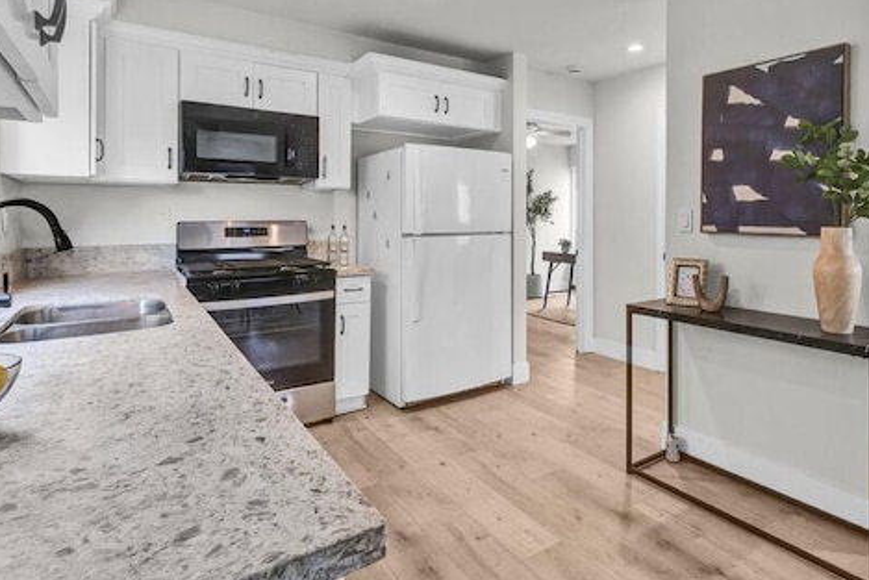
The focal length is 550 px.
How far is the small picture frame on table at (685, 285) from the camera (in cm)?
252.7
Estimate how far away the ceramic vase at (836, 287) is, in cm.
194.4
